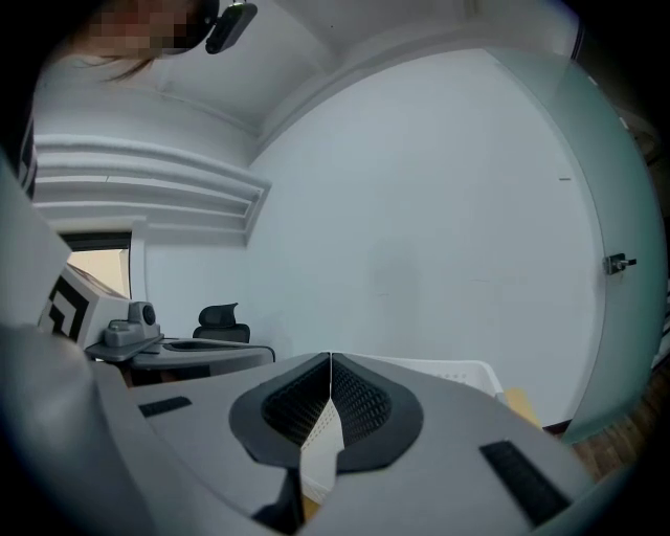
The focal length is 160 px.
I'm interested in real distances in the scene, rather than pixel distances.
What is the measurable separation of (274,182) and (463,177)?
4.328ft

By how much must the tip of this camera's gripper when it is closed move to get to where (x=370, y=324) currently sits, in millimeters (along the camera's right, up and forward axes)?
(206, -234, 721)

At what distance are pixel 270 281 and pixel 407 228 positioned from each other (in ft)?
3.577

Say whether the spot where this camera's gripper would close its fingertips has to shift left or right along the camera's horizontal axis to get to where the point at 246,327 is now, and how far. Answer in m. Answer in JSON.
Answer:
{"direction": "left", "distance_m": 0.525}

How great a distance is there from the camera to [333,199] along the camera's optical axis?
0.909 meters

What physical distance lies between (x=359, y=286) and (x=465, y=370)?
0.655 m

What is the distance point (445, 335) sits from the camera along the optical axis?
0.618 meters

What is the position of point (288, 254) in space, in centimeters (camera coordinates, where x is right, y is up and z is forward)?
(-33.3, 12.3, 113.9)

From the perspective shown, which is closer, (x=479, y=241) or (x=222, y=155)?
(x=479, y=241)

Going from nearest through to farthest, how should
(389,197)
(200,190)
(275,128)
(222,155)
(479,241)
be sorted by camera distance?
(479,241) < (389,197) < (200,190) < (222,155) < (275,128)

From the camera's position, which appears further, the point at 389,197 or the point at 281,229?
the point at 281,229

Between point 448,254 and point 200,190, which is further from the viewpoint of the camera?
point 200,190

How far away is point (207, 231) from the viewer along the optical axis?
119.8 cm

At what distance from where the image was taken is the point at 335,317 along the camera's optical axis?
950 mm

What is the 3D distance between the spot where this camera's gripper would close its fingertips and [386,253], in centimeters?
72.4

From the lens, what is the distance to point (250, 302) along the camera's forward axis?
4.825 feet

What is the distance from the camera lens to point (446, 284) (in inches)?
24.33

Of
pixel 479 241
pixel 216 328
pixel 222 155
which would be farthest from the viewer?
pixel 222 155

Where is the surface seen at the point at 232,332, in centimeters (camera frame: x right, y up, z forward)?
(-63.2, -38.3, 86.1)

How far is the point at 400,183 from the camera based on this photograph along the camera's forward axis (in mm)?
696

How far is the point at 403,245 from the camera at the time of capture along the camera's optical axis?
28.13 inches

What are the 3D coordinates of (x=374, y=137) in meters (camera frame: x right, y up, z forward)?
(0.234, 0.772, 0.736)

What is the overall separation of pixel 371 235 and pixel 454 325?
1.960 feet

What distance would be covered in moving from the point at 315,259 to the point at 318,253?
4.1cm

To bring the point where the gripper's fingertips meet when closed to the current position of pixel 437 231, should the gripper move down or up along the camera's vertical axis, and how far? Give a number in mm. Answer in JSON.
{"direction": "up", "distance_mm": 232}

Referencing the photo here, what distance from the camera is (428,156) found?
23.77 inches

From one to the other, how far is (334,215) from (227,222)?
1149mm
